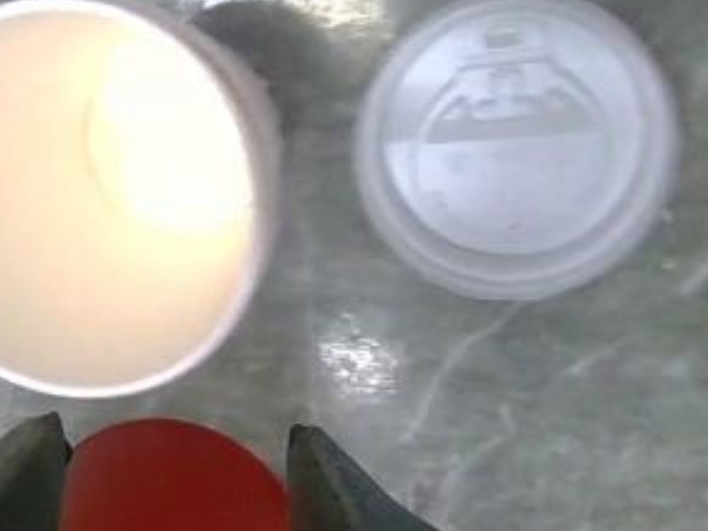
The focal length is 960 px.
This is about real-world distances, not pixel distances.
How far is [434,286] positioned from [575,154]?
0.206ft

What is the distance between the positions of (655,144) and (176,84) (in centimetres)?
14.7

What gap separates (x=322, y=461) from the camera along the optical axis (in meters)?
0.119

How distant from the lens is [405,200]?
31.6 cm

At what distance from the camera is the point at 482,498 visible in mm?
351

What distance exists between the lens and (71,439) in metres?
0.358

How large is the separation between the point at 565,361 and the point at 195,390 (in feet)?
0.429

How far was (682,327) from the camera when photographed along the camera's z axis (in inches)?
13.00

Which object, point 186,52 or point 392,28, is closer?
point 186,52

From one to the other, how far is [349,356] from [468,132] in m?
0.089

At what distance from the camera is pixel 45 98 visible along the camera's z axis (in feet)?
0.864

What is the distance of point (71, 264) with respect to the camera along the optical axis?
0.851ft

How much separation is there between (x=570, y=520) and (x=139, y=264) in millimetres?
182

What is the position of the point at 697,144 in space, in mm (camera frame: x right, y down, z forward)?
(104, -37, 315)

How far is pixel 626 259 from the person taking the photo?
325 millimetres

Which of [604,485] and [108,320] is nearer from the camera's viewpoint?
[108,320]

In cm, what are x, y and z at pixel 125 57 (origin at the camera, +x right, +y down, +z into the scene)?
(-7.2, -6.5, 29.7)

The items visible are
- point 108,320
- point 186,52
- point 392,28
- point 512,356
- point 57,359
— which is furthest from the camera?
point 512,356

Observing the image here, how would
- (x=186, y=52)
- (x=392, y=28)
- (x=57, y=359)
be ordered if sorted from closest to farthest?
(x=186, y=52) < (x=57, y=359) < (x=392, y=28)

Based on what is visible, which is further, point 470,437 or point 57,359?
point 470,437

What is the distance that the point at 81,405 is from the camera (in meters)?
0.353

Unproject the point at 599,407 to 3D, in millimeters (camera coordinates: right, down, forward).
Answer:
(83, 49, 339)

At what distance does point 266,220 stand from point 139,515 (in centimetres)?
12.6
